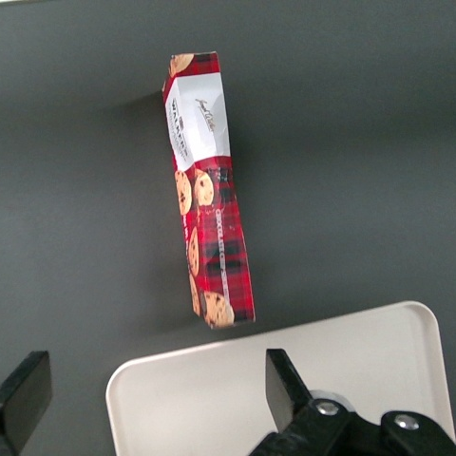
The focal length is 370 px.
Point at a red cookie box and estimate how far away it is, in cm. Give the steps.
Location: (207, 229)
Edges: (187, 54), (226, 326)
Apparent span = √((226 − 187)² + (326 − 54)²) = 275 px
Actual span ≈ 23.8 cm
Depth = focal length × actual span ÷ apparent span = 370 × 23.8 ÷ 275 = 32.0 cm
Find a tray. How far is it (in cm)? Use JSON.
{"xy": [351, 371], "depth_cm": 42.7}
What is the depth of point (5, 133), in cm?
38.1
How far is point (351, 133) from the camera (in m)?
0.42
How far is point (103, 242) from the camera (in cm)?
39.4
